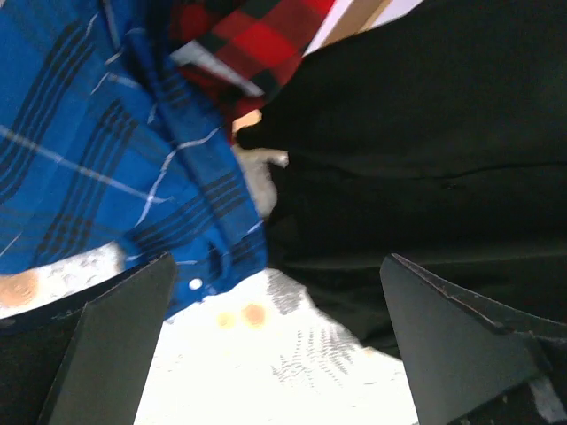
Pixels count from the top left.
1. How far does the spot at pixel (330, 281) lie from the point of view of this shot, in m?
Approximately 0.430 metres.
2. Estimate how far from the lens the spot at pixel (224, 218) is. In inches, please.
Approximately 14.9 inches.
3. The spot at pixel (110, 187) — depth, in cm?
Approximately 32.4 centimetres.
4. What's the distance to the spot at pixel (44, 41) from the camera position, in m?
Approximately 0.174 metres.
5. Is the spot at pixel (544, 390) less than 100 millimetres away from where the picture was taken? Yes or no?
Yes.
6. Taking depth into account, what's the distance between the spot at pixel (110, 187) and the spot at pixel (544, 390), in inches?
Approximately 13.5 inches.
